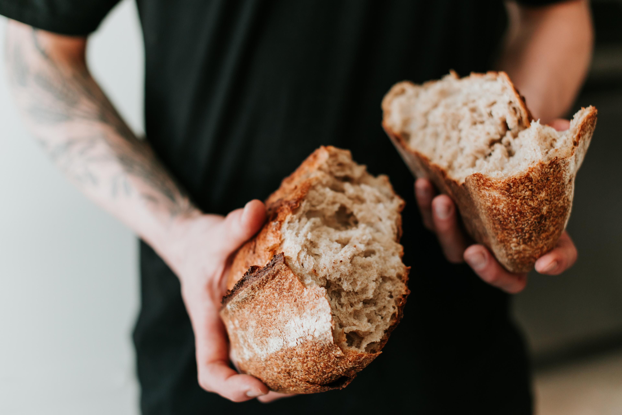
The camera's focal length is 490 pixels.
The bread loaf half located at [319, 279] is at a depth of 0.307 meters.
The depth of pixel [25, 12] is 0.375 meters.
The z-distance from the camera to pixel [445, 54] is 0.438 meters.
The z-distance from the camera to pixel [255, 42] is 0.408 meters.
